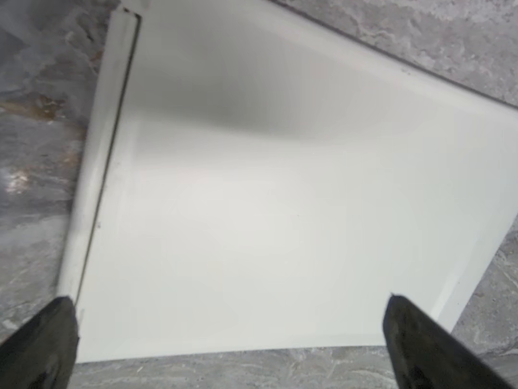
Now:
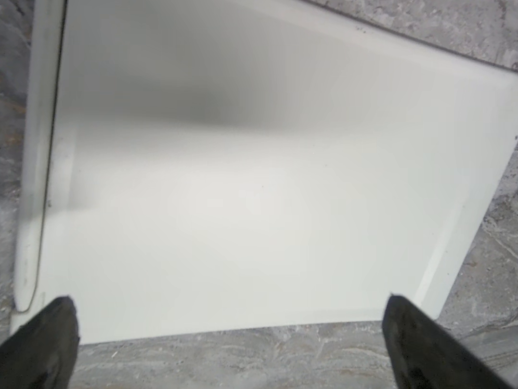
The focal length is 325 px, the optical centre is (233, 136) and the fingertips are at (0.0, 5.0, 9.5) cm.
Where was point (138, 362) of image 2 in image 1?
[161, 377]
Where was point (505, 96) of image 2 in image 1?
out of view
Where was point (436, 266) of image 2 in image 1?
[448, 296]
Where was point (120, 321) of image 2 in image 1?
[146, 337]
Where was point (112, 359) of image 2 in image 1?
[137, 373]
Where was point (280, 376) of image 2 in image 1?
out of view
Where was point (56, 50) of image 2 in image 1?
[122, 79]
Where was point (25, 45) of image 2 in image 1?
[91, 70]
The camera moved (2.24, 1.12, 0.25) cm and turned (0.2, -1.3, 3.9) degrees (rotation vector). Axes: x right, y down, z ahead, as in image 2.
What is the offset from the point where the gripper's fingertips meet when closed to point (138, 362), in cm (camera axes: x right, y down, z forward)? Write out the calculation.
In image 1: (161, 377)
Lens distortion: small
Corrected for the turn = (161, 377) rotated by (-0.2, 1.3, -3.9) degrees = (185, 382)
Shift in x = 185 − 138 = 47 px
Pixels from centre = 185 − 233 = -48 px
Depth = (focal length × move right − pixels from centre × move ahead) / shift = (325 × 2.24 − (-48) × 0.25) / 47 = (728 − (-12)) / 47 = 740 / 47 = 15.7 cm
Right of the camera ≈ -4.6 cm
Down from the camera ≈ 10.2 cm
Offset = (right, down, depth) − fingertips = (-4.6, 10.2, 15.7) − (0.0, 5.0, 9.5) = (-4.6, 5.2, 6.2) cm
Would closing now pinch that exact spot? no
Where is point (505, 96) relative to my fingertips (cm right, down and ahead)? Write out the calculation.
In image 1: out of view, so can't triangulate
Depth by eye ≈ 18.1 cm
Right of the camera = (x − centre x) × depth / focal length = (505 − 233) × 18.1 / 325 = 15.1 cm
Down from the camera = (y − centre y) × depth / focal length = (96 − 136) × 18.1 / 325 = -2.2 cm
Offset = (right, down, depth) − fingertips = (15.1, -2.2, 18.1) − (0.0, 5.0, 9.5) = (15.1, -7.2, 8.6) cm
Would closing now pinch that exact spot? no
